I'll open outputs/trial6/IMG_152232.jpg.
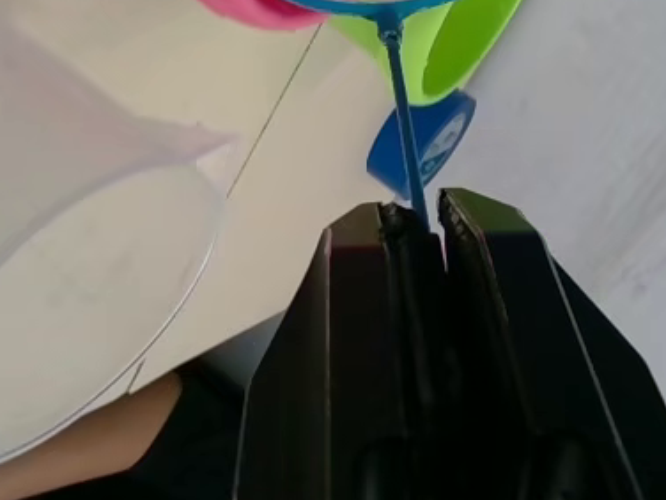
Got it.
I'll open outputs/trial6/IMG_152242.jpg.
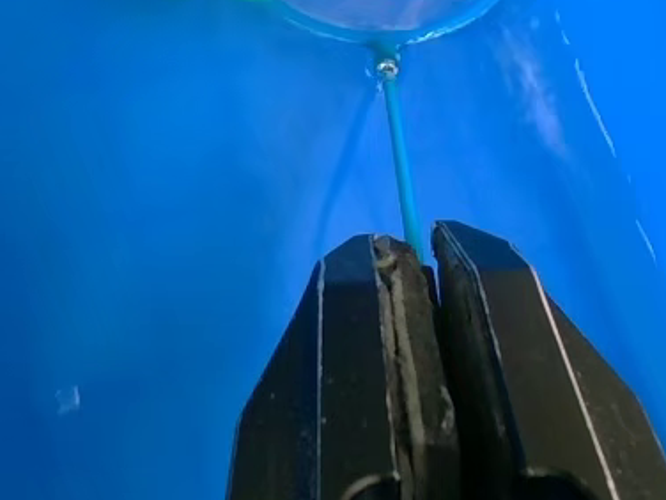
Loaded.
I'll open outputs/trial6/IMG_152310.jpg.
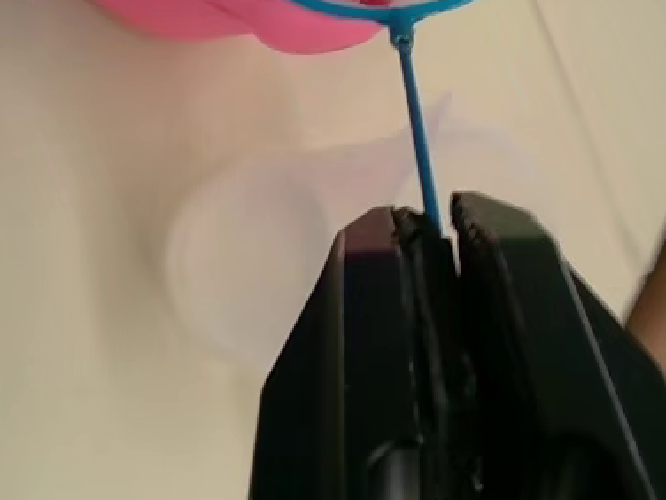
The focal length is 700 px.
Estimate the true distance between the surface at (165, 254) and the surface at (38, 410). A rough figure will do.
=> 64 millimeters
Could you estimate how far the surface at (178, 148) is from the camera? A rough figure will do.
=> 254 millimeters
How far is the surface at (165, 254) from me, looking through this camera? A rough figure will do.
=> 252 millimeters
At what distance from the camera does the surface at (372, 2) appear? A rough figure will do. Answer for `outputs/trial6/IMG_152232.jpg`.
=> 169 millimeters
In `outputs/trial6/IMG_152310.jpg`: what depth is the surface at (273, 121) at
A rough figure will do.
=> 278 millimeters
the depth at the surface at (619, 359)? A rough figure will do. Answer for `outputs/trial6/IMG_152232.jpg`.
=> 64 millimeters
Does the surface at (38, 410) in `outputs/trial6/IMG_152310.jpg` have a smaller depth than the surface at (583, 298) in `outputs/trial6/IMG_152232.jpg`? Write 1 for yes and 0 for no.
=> 0
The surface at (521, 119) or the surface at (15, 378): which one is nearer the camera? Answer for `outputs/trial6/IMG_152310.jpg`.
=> the surface at (15, 378)
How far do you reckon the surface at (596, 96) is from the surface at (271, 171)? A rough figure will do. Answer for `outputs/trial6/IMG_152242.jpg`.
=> 82 millimeters
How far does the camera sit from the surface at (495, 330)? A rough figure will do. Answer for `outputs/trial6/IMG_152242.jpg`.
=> 66 millimeters
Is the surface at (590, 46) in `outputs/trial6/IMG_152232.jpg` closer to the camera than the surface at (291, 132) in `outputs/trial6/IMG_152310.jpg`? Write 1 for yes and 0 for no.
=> 0
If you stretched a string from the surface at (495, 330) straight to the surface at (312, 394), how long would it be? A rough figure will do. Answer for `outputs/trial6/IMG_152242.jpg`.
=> 18 millimeters
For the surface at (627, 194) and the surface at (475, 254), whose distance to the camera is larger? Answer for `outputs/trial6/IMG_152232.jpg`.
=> the surface at (627, 194)
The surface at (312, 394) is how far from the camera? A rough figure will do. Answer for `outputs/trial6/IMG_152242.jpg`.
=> 62 millimeters
